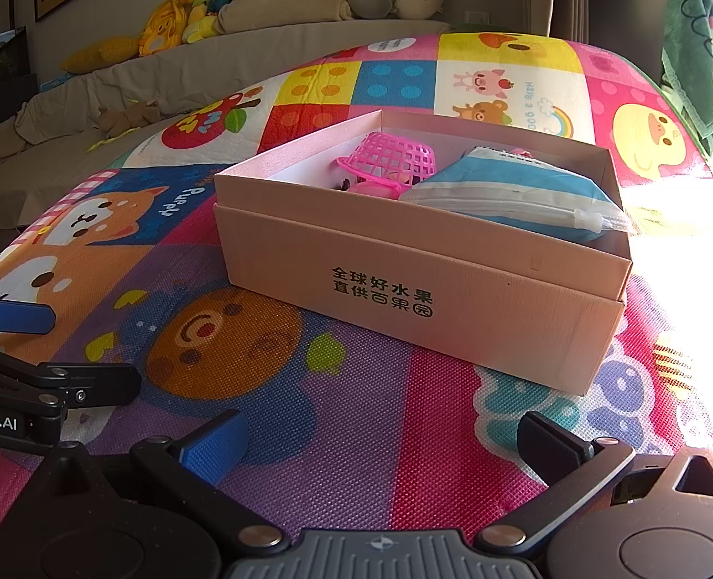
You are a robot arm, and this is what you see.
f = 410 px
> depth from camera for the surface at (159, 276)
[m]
0.25 metres
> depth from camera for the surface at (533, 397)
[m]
0.16 metres
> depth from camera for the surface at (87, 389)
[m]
0.14 metres
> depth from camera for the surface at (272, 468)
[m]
0.14 metres
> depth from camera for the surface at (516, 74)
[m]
0.45 metres
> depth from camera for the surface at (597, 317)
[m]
0.14 metres
